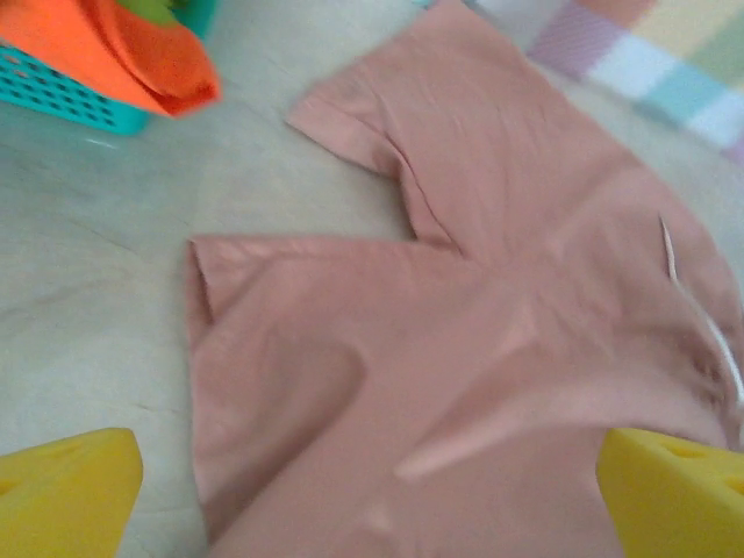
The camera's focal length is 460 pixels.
Q1. With the orange shorts @ <128, 51> as the reference, is the pink cloth @ <464, 301> down or up on screen?
A1. down

Q2. Is the pink cloth @ <464, 301> closer to the camera than the orange shorts @ <128, 51>? Answer closer if so, farther if not.
A2. farther

Q3. If the pink cloth @ <464, 301> stays put, which way does the orange shorts @ <128, 51> go to reach it, right or left?
A3. right

